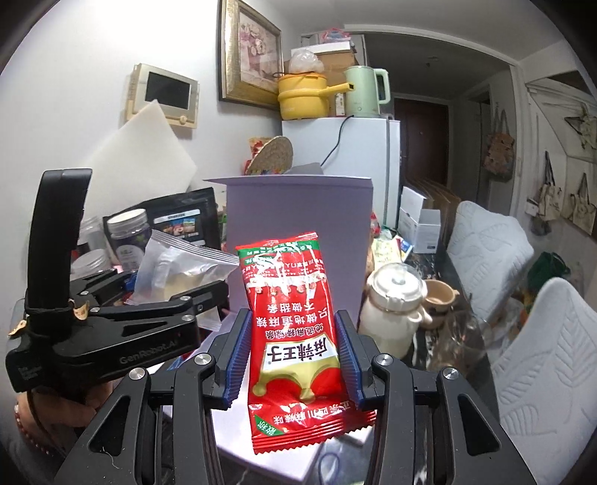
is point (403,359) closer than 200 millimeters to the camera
no
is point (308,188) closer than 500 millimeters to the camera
yes
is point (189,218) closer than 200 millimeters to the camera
no
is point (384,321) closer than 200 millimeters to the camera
no
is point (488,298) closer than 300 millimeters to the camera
no
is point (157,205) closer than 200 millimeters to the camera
no
